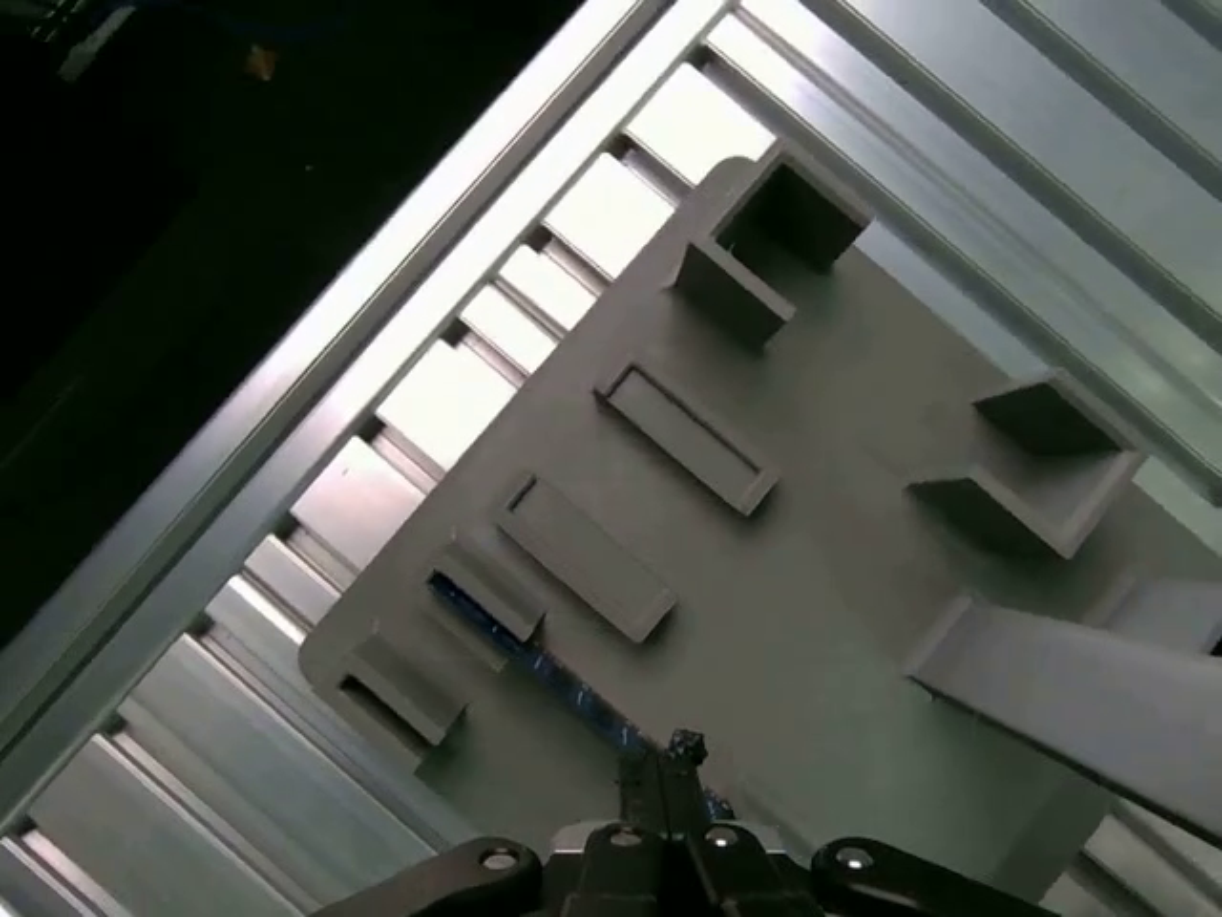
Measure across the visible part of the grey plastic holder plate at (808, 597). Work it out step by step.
Real size: about 21.9 cm
Edges: (517, 395), (1062, 867)
Apparent size = sqrt((1062 - 517)^2 + (867 - 395)^2) = 721 px
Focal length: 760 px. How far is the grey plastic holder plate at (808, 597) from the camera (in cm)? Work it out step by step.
Distance from the camera = focal length * real size / apparent size = 760 * 21.9 / 721 = 23.1 cm
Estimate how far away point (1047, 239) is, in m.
0.242
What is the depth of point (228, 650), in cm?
23.1
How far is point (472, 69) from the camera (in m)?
1.071
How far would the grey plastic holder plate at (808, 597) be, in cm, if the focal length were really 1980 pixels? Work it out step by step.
Distance from the camera = focal length * real size / apparent size = 1980 * 21.9 / 721 = 60.1 cm
